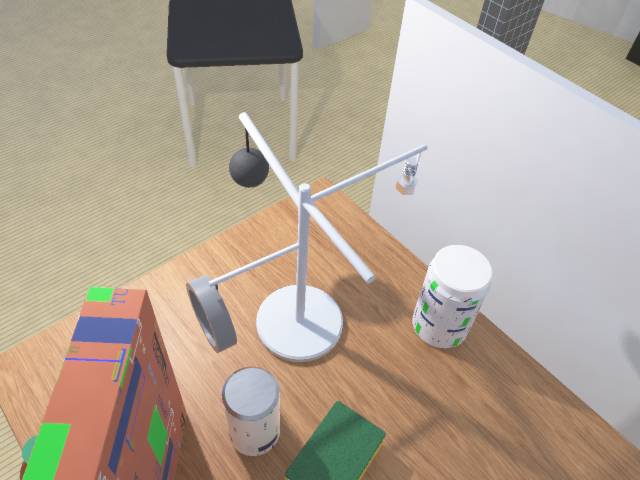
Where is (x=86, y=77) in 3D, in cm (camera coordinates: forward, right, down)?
(246.0, -101.6, -70.7)

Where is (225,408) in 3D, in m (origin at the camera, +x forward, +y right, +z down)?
(0.634, -0.106, 0.189)

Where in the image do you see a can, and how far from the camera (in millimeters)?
(252,410), 629 millimeters

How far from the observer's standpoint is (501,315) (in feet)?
3.585

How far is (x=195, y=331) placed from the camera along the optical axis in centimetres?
82.8

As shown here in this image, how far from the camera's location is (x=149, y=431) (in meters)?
0.566

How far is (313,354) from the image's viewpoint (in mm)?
798

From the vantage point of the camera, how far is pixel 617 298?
857 mm

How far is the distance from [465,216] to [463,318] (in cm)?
32.2

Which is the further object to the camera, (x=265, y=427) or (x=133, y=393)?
(x=265, y=427)

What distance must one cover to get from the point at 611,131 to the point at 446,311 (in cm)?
31.7

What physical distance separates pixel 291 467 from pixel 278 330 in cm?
20.5

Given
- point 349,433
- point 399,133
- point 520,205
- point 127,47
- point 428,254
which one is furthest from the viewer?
point 127,47

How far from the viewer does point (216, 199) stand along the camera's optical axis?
2.035 meters

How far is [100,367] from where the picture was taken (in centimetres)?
47.7

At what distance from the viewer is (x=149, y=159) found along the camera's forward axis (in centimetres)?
215.0

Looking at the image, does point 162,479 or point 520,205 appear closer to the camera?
point 162,479

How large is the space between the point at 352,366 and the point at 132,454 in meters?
0.364
